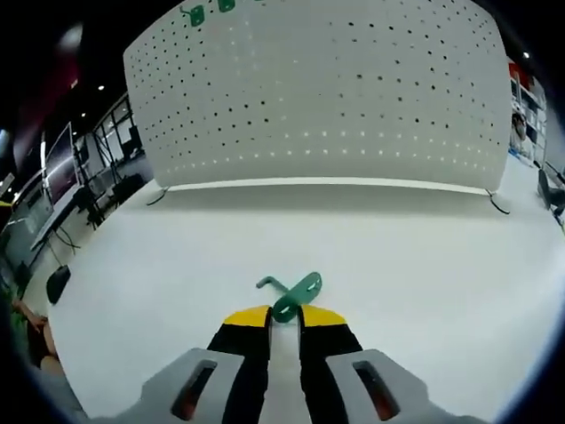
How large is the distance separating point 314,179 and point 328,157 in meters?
0.045

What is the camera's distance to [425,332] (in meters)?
0.081

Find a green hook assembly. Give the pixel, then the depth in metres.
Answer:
[295,290], 0.124 metres

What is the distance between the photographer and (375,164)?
23.4 cm

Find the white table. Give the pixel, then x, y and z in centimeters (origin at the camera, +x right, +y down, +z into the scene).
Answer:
(157, 266), at (-14.8, 6.2, 18.0)

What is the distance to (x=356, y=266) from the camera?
14.5 centimetres

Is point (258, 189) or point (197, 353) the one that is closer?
point (197, 353)

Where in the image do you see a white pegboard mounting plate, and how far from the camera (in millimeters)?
(327,97), 199 millimeters

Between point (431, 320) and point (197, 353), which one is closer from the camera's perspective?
point (197, 353)

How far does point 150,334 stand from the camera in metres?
0.108

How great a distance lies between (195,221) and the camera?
244 mm

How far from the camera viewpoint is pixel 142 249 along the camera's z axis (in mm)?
210

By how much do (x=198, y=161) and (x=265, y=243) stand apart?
21.6 centimetres

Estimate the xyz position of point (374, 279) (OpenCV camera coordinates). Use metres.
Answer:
(0.073, 0.053, 0.130)

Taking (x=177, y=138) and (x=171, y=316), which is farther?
(x=177, y=138)

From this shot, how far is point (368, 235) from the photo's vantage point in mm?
172

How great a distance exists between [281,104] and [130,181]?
244.8cm

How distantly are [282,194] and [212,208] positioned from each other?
4.12 inches

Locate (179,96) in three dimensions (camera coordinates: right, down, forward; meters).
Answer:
(-0.172, -0.194, 0.234)

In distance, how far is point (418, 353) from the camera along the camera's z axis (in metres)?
0.071
